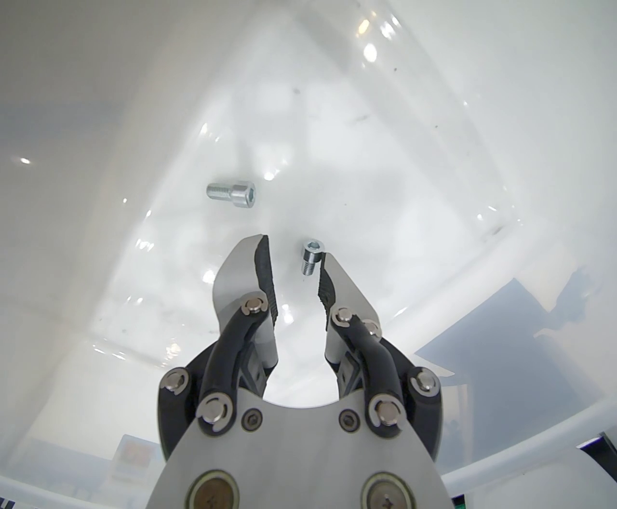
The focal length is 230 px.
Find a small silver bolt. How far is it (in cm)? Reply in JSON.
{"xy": [310, 257], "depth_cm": 13.1}
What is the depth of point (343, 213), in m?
0.129
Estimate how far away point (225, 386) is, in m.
0.065
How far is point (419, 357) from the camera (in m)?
0.199
